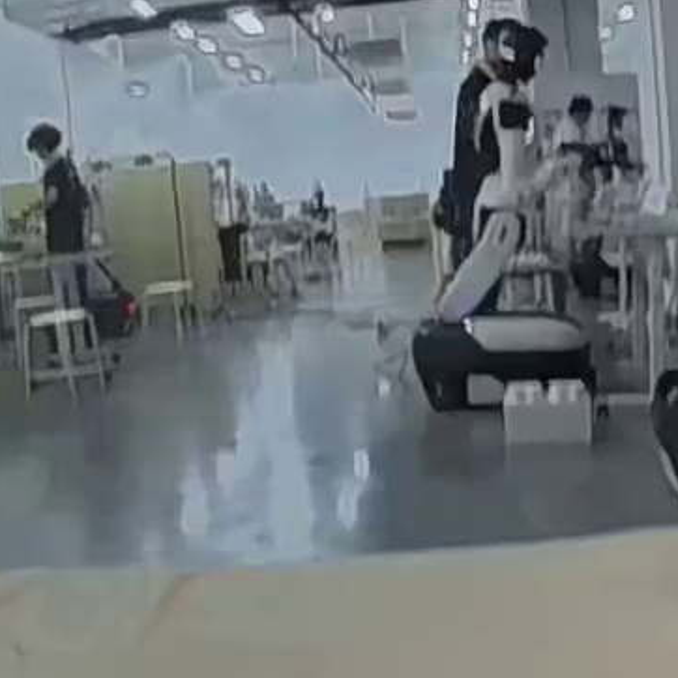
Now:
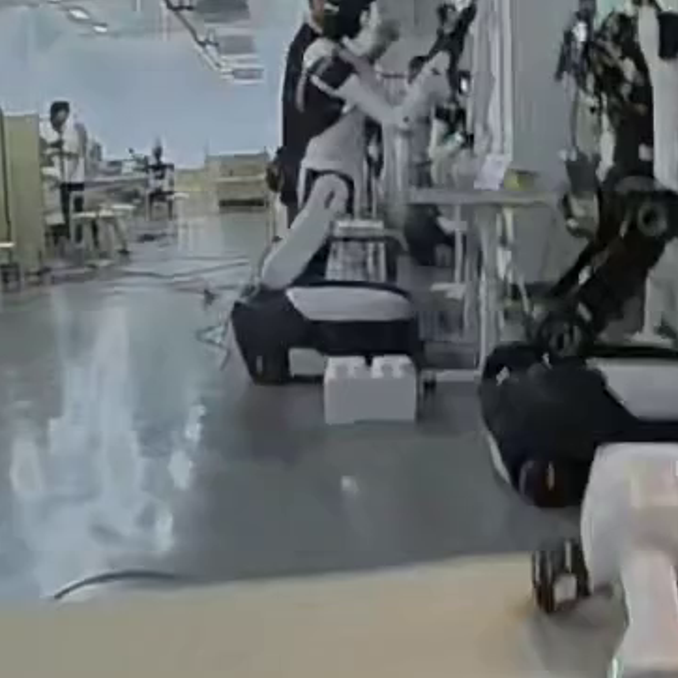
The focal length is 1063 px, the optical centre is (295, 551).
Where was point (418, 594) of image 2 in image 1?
[616, 552]
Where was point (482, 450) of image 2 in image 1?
[656, 466]
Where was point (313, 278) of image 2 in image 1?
[488, 310]
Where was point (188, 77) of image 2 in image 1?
[345, 120]
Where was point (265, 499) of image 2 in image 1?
[449, 513]
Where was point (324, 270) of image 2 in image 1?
[498, 303]
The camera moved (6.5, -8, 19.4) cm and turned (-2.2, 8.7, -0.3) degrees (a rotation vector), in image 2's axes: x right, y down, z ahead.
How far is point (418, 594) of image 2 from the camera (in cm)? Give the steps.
Same point in image 1: (616, 552)
Lens distortion: too large to triangulate
Depth ≈ 97.2 cm
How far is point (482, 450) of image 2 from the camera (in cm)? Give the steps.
Same point in image 1: (656, 466)
Lens distortion: too large to triangulate
Depth ≈ 310.3 cm
